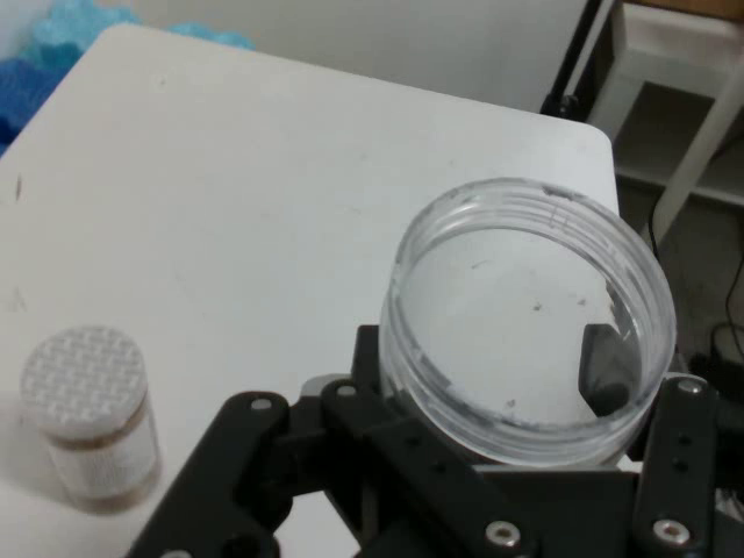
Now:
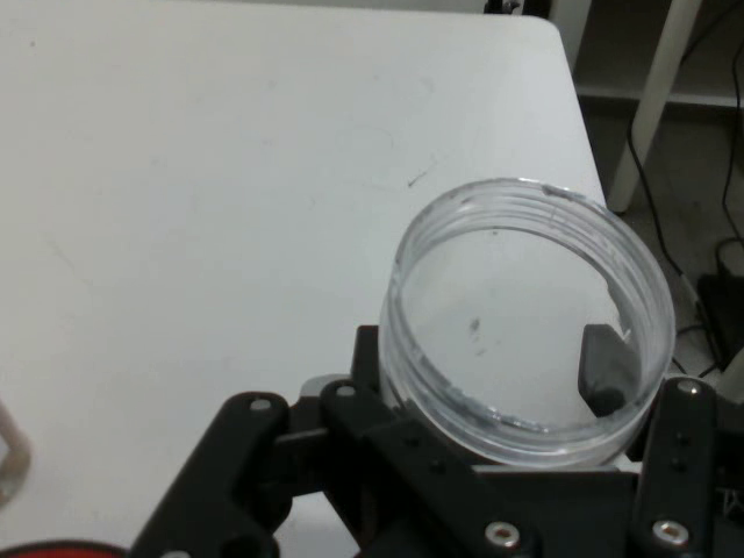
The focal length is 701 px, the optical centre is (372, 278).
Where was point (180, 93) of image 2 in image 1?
[287, 154]
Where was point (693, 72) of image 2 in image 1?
[722, 170]
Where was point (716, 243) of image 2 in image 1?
[713, 326]
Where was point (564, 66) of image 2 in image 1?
[613, 180]
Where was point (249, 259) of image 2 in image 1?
[337, 317]
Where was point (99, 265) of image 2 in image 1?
[217, 304]
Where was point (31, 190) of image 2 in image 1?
[163, 226]
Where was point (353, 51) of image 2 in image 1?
[435, 136]
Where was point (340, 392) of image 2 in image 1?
on the gripper
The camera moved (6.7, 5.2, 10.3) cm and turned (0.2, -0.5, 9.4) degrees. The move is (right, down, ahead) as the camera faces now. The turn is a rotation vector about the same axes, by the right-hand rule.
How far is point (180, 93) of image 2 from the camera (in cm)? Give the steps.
Match in image 1: (287, 154)
Lens distortion: small
Without the rotation = (287, 154) rotated by (-0.2, 0.5, -9.4) degrees = (274, 172)
Parallax in x = 274 - 180 = 94 px
Pixels from centre = 274 - 372 = -98 px
Depth = (focal length * move right - pixels from centre * move ahead) / parallax = (701 * 6.7 - (-98) * 10.3) / 94 = (4696.7 - (-1009.4)) / 94 = 5706.1 / 94 = 60.7 cm
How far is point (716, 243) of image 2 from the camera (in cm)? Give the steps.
Match in image 1: (713, 326)
Lens distortion: small
Without the rotation = (713, 326) rotated by (-0.2, 0.5, -9.4) degrees = (724, 272)
Parallax in y = 272 - 243 = 29 px
Pixels from centre = 272 - 278 = -6 px
Depth = (focal length * move down - pixels from centre * move ahead) / parallax = (701 * 5.2 - (-6) * 10.3) / 29 = (3645.2 - (-61.8)) / 29 = 3707 / 29 = 127.8 cm
